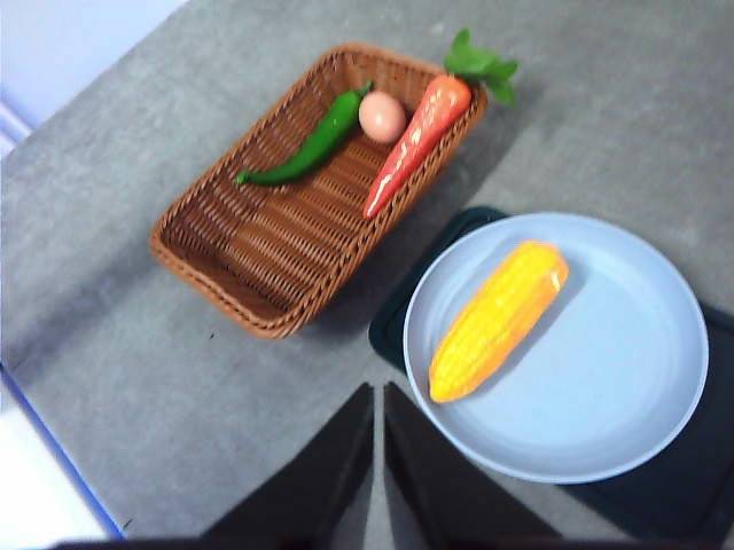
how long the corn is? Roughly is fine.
About 5 inches
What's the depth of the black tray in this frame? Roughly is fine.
About 12 inches
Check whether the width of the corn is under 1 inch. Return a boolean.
False
